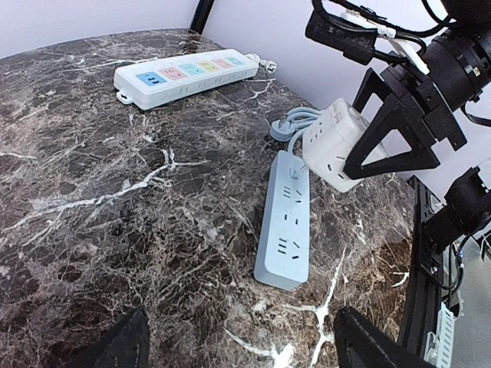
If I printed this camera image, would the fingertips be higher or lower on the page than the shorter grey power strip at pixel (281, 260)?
lower
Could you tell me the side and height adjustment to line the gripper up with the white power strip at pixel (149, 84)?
left: 12.2 cm, then up: 7.9 cm
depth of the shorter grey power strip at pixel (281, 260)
21.9 cm
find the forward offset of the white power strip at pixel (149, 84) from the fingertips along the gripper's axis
27.6 cm
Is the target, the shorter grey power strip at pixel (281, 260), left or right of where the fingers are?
right
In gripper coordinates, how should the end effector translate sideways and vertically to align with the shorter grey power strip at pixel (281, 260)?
right: 3.4 cm, then down: 6.1 cm
